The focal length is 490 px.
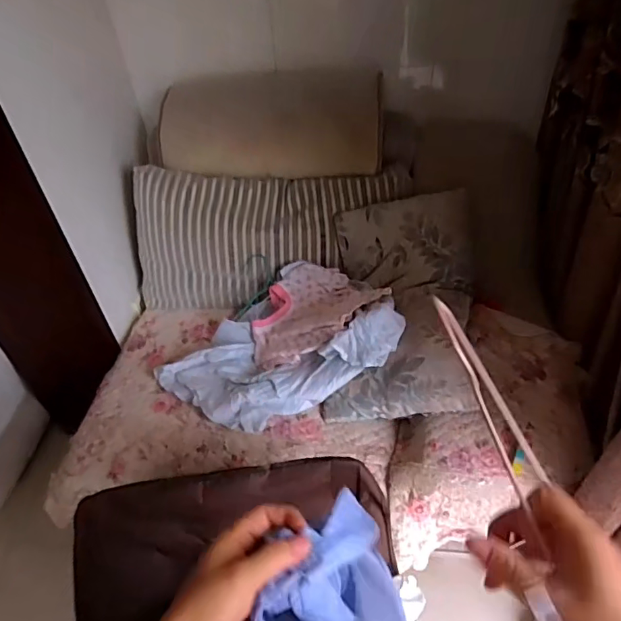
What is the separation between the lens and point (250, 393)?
108.4 centimetres

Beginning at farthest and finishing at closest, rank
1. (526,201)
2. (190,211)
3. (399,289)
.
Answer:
(526,201) > (190,211) > (399,289)

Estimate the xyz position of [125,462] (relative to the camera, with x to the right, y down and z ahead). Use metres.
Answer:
(-0.398, 0.326, 1.051)

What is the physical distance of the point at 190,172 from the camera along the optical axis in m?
1.313

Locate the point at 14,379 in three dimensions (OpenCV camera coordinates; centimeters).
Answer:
(-82.8, 19.4, 136.9)

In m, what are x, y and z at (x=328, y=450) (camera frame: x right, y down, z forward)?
(0.038, 0.297, 1.036)

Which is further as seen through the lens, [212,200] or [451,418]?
[212,200]

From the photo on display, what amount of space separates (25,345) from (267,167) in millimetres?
830

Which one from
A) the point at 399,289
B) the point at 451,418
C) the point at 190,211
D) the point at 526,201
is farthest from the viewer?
the point at 526,201

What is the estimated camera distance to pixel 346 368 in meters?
1.060

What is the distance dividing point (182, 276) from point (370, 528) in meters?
1.099

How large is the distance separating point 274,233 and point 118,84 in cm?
68.4

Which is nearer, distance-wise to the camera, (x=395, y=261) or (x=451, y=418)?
(x=451, y=418)

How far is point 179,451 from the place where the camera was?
1.063m

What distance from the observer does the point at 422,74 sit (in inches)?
91.53

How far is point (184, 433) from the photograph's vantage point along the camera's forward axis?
1086mm

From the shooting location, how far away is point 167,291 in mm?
1415

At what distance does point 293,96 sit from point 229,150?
0.785 ft

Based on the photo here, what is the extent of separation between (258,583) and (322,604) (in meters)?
0.054

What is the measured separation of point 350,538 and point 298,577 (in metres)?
0.052

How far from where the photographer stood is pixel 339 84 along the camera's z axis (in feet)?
4.371

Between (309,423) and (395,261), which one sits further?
(395,261)

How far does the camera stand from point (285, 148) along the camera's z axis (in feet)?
4.441
